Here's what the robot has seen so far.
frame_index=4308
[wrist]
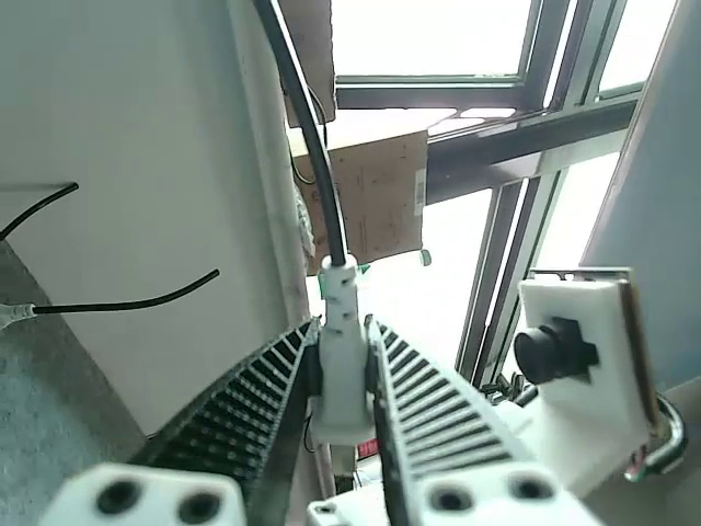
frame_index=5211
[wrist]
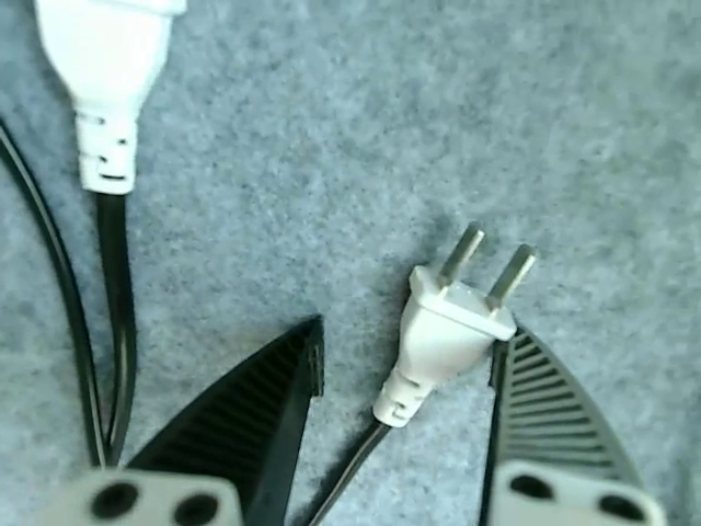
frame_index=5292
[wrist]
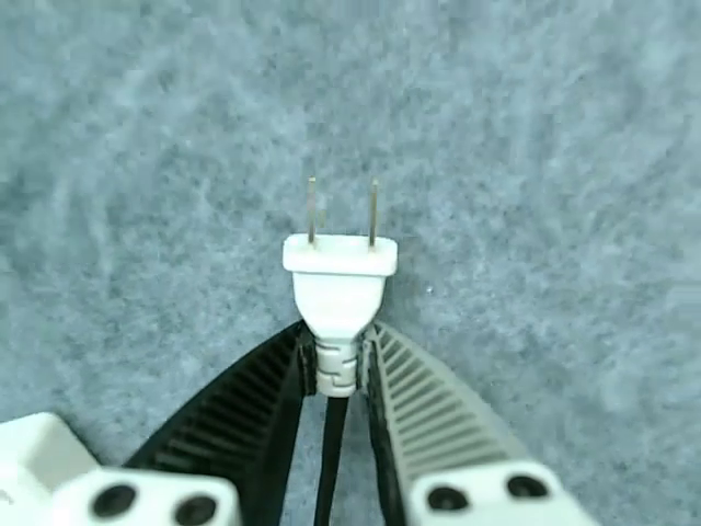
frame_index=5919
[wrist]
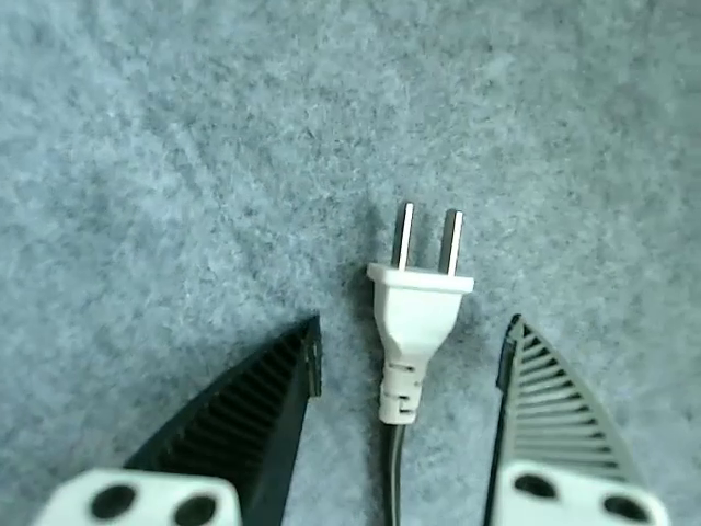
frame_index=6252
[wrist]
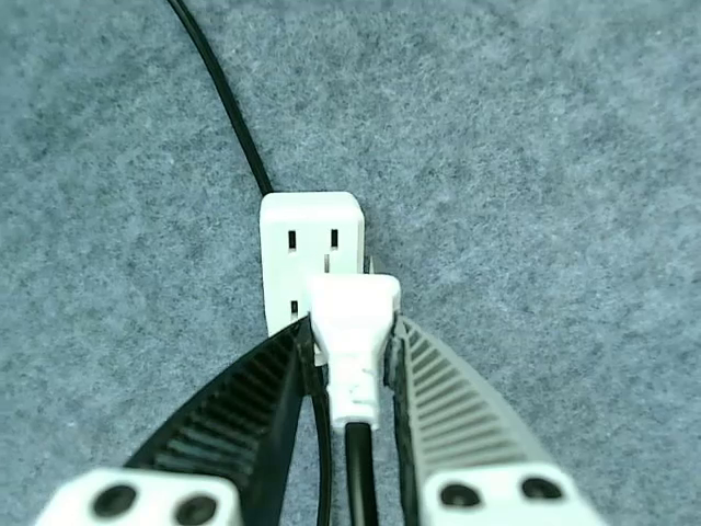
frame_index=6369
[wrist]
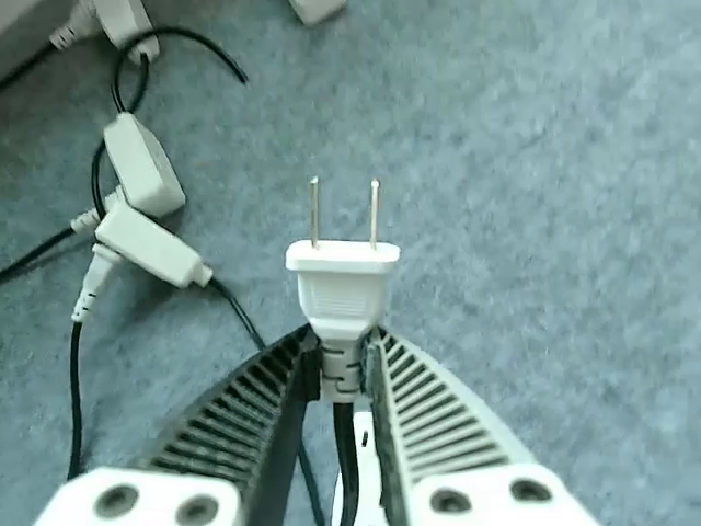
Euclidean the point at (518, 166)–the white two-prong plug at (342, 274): 17.6 cm
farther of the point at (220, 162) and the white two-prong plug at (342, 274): The point at (220, 162)
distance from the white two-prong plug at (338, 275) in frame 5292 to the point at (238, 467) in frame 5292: 4.4 cm
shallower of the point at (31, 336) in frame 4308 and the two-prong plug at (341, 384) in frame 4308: The two-prong plug at (341, 384) in frame 4308
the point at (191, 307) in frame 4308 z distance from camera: 58.4 cm
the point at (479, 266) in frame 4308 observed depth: 144.2 cm
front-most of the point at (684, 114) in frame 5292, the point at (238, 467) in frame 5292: The point at (238, 467) in frame 5292
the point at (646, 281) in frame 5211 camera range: 12.2 cm
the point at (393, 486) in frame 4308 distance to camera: 8.4 cm
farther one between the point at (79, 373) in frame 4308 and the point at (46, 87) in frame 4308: The point at (79, 373) in frame 4308
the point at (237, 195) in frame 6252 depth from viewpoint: 16.1 cm
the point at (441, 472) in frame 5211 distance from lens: 13.9 cm
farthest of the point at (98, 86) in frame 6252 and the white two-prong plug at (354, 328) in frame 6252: The point at (98, 86) in frame 6252
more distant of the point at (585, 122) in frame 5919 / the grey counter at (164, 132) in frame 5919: The point at (585, 122) in frame 5919
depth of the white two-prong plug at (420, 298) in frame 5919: 11.5 cm
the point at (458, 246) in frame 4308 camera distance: 135.5 cm
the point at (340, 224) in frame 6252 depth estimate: 14.1 cm
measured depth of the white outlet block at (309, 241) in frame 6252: 14.3 cm
